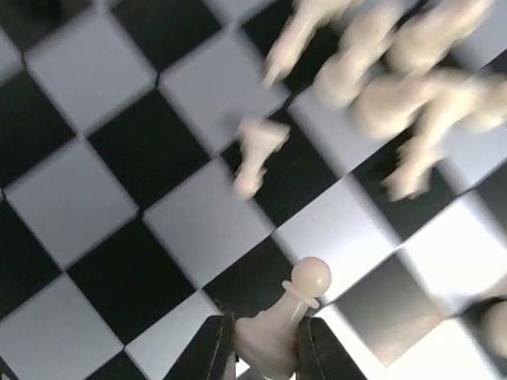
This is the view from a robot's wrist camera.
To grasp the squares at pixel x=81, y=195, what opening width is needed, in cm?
3 centimeters.
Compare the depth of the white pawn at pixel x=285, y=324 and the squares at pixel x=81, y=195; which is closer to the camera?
The white pawn.
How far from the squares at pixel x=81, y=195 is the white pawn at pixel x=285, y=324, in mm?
90 millimeters.
